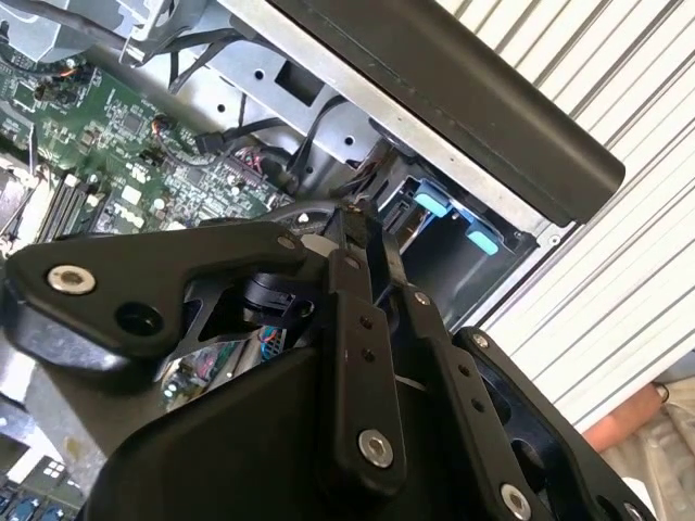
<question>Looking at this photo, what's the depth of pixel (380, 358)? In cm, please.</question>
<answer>8.3 cm</answer>
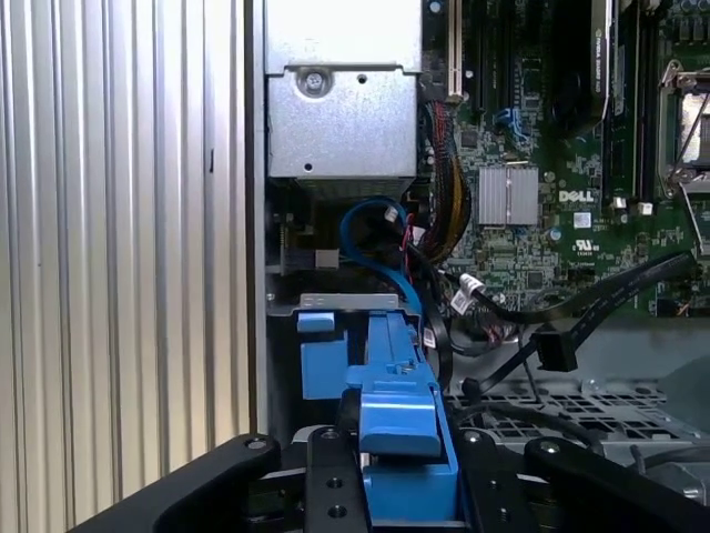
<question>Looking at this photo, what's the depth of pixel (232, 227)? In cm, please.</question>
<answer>35.1 cm</answer>
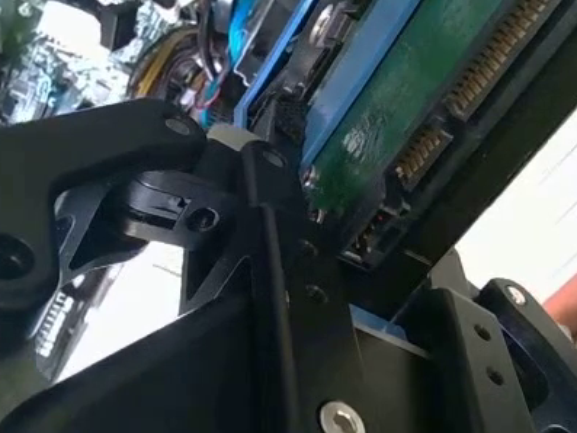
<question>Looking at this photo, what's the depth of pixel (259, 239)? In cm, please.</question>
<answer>9.0 cm</answer>
